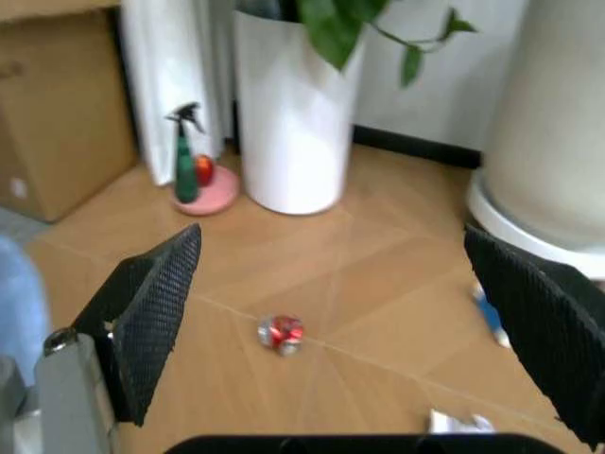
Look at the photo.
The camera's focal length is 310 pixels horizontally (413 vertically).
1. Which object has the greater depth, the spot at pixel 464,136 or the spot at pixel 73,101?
The spot at pixel 464,136.
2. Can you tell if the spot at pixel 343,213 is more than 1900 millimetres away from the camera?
No.
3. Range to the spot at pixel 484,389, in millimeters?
603 millimetres.
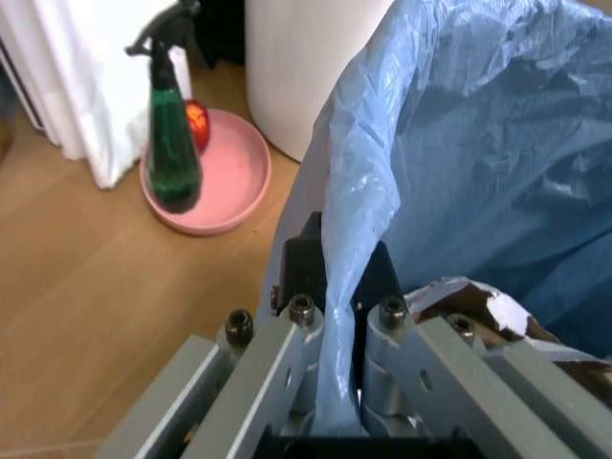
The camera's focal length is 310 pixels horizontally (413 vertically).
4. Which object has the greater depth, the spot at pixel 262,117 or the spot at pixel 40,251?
The spot at pixel 262,117.
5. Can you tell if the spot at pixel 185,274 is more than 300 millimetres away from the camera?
Yes.
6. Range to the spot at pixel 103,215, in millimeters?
472 millimetres.
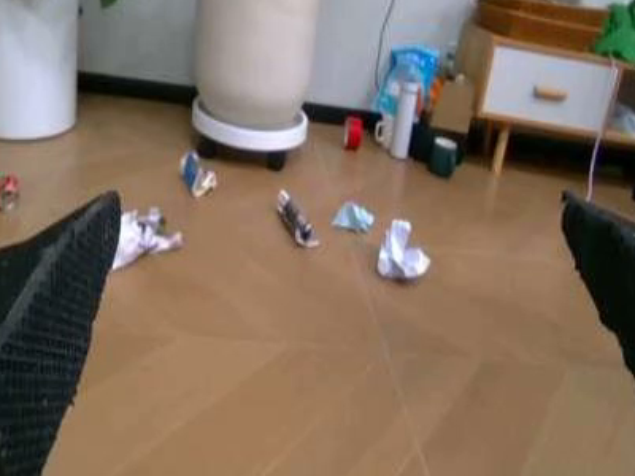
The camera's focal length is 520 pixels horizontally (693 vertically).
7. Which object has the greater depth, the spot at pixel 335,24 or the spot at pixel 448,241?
The spot at pixel 335,24.
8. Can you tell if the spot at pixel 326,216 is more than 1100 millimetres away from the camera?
Yes.
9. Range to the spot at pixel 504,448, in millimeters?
903 millimetres.
